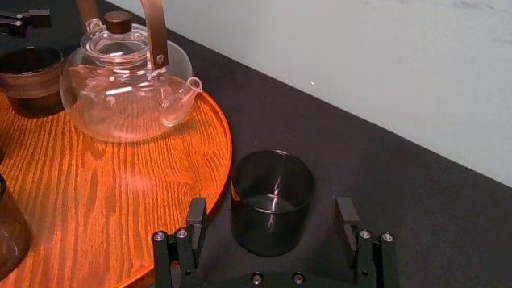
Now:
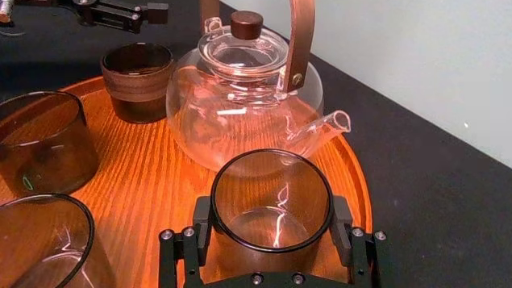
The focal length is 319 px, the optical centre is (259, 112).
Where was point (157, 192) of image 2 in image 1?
[62, 165]
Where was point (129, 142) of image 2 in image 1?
[31, 133]
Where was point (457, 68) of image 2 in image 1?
[297, 40]
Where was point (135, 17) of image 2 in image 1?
[18, 23]
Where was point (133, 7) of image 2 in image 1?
[15, 15]
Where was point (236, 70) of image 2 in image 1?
[117, 58]
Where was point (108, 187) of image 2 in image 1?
[16, 169]
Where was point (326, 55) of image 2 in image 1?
[209, 42]
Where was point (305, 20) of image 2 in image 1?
[156, 14]
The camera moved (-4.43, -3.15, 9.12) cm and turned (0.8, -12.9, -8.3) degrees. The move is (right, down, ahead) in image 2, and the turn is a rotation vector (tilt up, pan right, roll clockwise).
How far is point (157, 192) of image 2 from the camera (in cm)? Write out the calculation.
Same point in image 1: (62, 165)
Lens distortion: small
With the camera's turn undone = (62, 165) rotated by (-0.8, 12.9, 8.3) degrees = (145, 143)
Shift in y = 143 - 192 = -49 px
Pixels from centre = 143 - 112 = 31 px
Depth = (focal length × move down - pixels from centre × move ahead) / shift = (319 × (-3.15) - 31 × 9.12) / (-49) = (-1004.85 - 282.72) / (-49) = -1287.57 / (-49) = 26.3 cm
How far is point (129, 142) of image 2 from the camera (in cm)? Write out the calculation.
Same point in image 1: (31, 133)
Lens distortion: small
With the camera's turn undone = (31, 133) rotated by (-0.8, 12.9, 8.3) degrees = (125, 110)
Shift in y = 110 - 142 = -32 px
Pixels from centre = 110 - 112 = -2 px
Depth = (focal length × move down - pixels from centre × move ahead) / shift = (319 × (-3.15) - (-2) × 9.12) / (-32) = (-1004.85 - (-18.24)) / (-32) = -986.61 / (-32) = 30.8 cm
